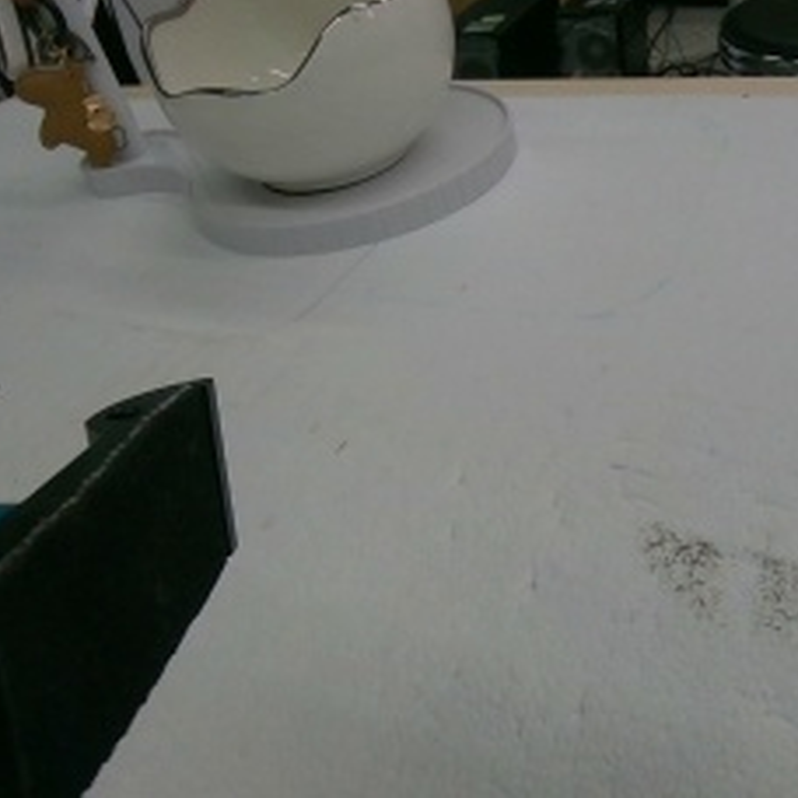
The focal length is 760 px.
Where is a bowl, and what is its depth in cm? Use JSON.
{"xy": [341, 22], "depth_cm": 28.7}
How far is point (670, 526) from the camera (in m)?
0.192
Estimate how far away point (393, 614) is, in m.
0.185
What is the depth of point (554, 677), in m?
0.166
